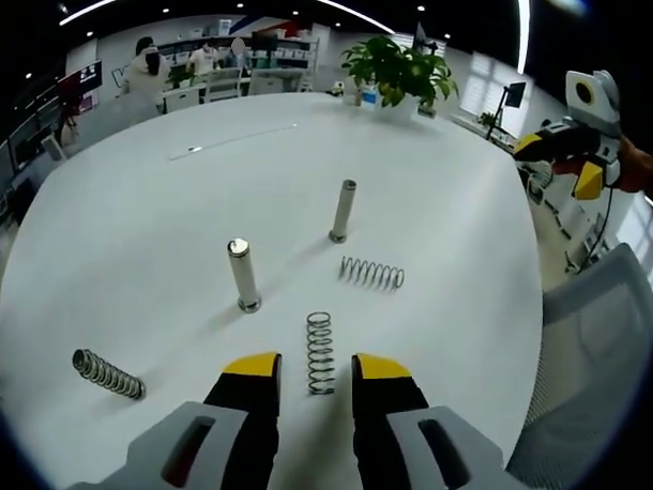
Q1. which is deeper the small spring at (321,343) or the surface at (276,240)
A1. surface at (276,240)

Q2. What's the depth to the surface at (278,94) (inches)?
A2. 36.5

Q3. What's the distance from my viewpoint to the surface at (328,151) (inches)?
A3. 14.6

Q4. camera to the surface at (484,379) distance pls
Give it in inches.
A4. 4.7

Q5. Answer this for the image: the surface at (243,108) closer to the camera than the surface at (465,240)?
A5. no

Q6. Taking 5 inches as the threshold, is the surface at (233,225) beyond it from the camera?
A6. yes

